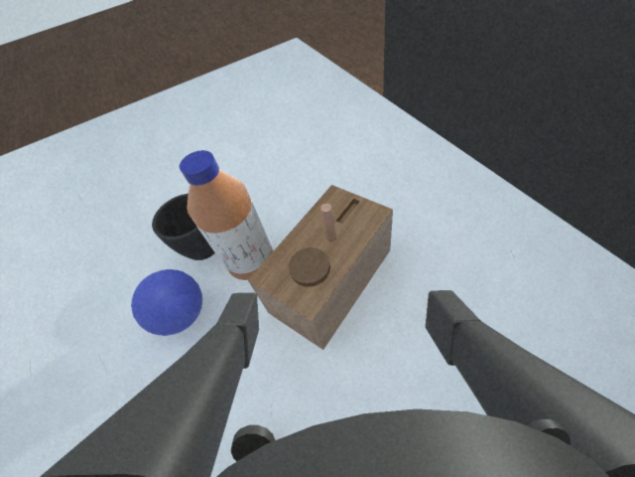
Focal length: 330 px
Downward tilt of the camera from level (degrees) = 53
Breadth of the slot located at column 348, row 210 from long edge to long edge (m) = 0.008
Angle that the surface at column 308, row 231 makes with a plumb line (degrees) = 90
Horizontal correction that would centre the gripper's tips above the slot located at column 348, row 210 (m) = 0.170
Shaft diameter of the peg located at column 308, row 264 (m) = 0.036
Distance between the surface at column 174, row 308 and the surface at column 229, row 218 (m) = 0.102
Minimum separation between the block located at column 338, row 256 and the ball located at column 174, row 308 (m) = 0.064
